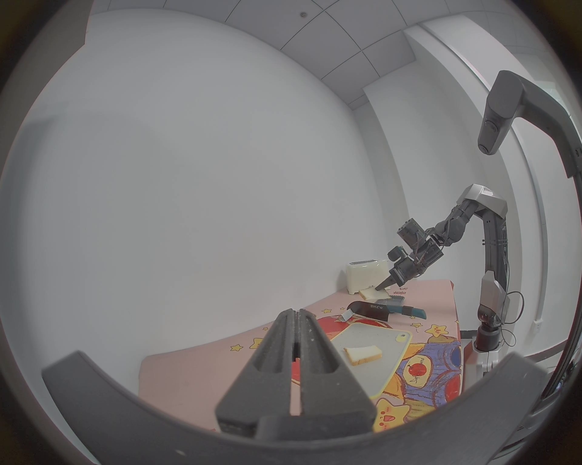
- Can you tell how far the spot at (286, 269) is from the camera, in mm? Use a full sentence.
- The camera sees the spot at (286, 269) at a depth of 663 millimeters.
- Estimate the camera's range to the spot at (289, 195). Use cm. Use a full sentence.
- The camera is separated from the spot at (289, 195) by 74.4 centimeters.
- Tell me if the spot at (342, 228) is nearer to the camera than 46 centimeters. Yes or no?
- No
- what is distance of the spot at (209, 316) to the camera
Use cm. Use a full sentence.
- The z-distance from the camera to the spot at (209, 316) is 42.9 centimeters.
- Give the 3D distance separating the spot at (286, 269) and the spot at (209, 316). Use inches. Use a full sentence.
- The distance separating the spot at (286, 269) and the spot at (209, 316) is roughly 13.8 inches.
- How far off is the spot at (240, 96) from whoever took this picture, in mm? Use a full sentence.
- In camera coordinates, the spot at (240, 96) has a depth of 633 millimeters.
